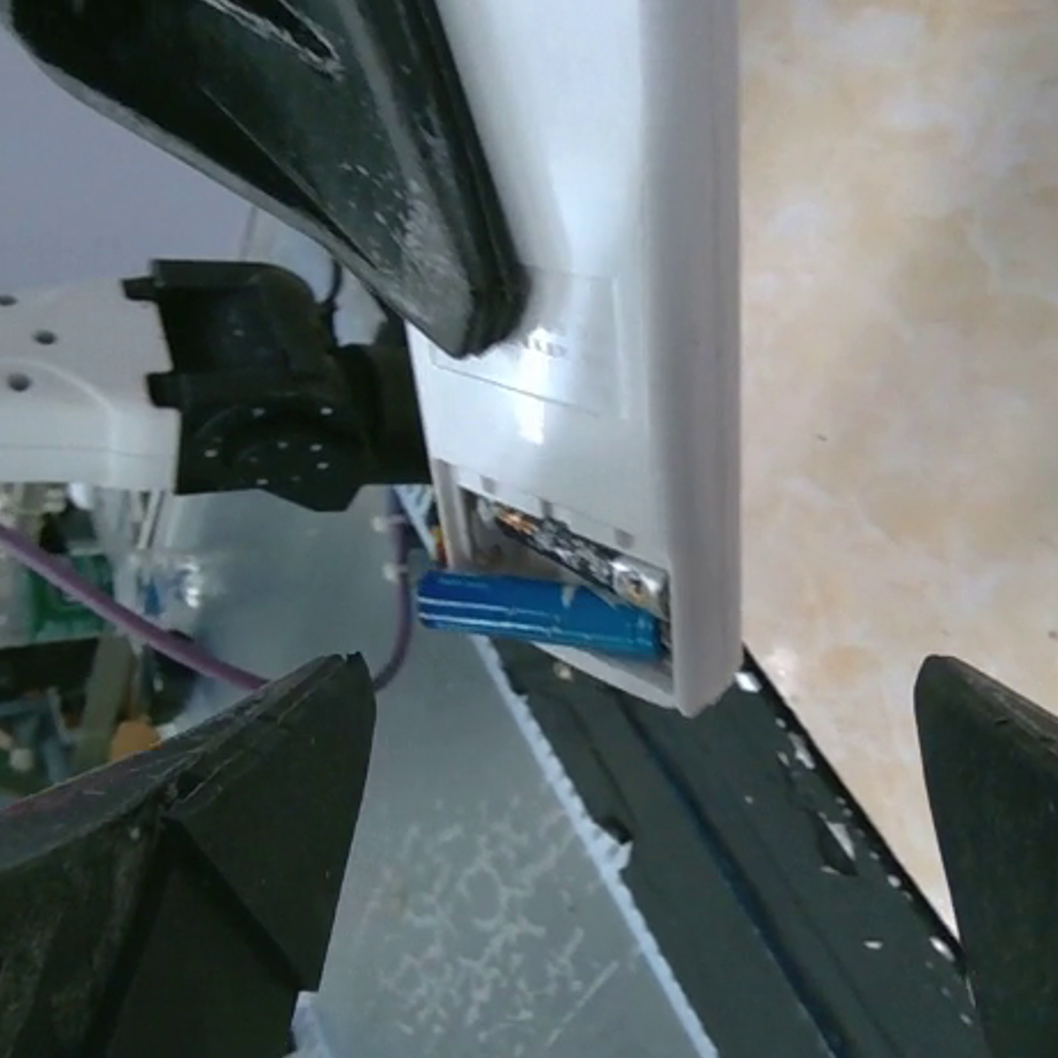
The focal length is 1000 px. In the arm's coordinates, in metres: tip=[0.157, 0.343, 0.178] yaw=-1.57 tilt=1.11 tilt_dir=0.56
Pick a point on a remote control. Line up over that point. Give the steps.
Remote control: at (609, 324)
Going straight down, the gripper lands at: (641, 673)
Error right in the picture ≈ 0.020 m (measured parallel to the ground, though from here the point appears left of the landing spot)
Error up in the picture ≈ 0.046 m
Picture right, in the arm's axes = (cos(yaw), sin(yaw)) = (cos(-1.57), sin(-1.57)) = (0.001, -1.000)
Picture up, in the arm's axes = (-sin(yaw), cos(yaw)) = (1.000, 0.001)
Move = error right × picture right + error up × picture up = 0.020 × (0.001, -1.000) + 0.046 × (1.000, 0.001) = (0.046, -0.020) m
Target = tip + move = (0.157, 0.343) + (0.046, -0.020) = (0.203, 0.323) m
Distance to move = √(0.046² + (-0.020)²) = 0.050 m
Lined up to begin with (within 0.02 m)? 0.050 ≥ 0.02, so no
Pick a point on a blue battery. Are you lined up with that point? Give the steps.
Blue battery: at (540, 611)
Going straight down, the gripper lands at: (641, 673)
Error right in the picture ≈ -0.014 m
Error up in the picture ≈ 0.009 m
Picture right, in the arm's axes = (cos(yaw), sin(yaw)) = (cos(-1.57), sin(-1.57)) = (0.001, -1.000)
Picture up, in the arm's axes = (-sin(yaw), cos(yaw)) = (1.000, 0.001)
Move = error right × picture right + error up × picture up = -0.014 × (0.001, -1.000) + 0.009 × (1.000, 0.001) = (0.009, 0.014) m
Target = tip + move = (0.157, 0.343) + (0.009, 0.014) = (0.166, 0.357) m
Distance to move = √(0.009² + 0.014²) = 0.017 m
Lined up (within 0.02 m)? 0.017 < 0.02, so yes
